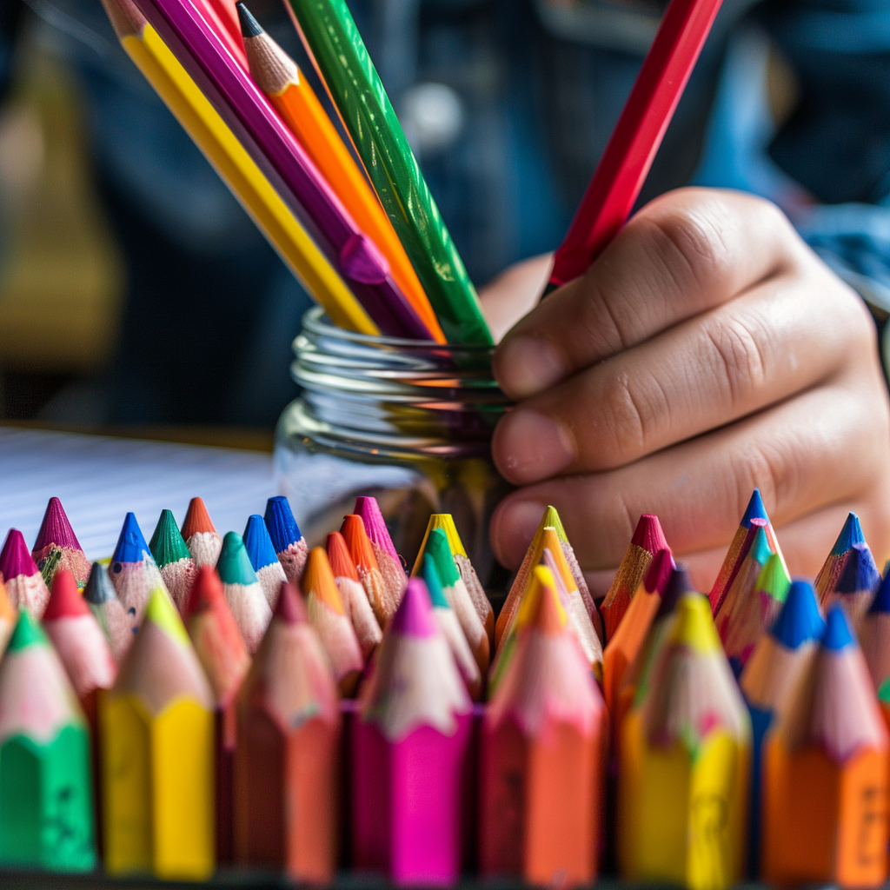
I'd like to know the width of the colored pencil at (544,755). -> Measured across, the colored pencil at (544,755) comes to 0.008 meters.
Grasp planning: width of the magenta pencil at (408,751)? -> From the image, the width of the magenta pencil at (408,751) is estimated at 0.008 meters.
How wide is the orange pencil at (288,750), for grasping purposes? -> The span of the orange pencil at (288,750) from edge to edge is 0.007 meters.
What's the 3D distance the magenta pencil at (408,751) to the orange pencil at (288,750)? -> As the crow flies, the magenta pencil at (408,751) to the orange pencil at (288,750) is 0.008 meters.
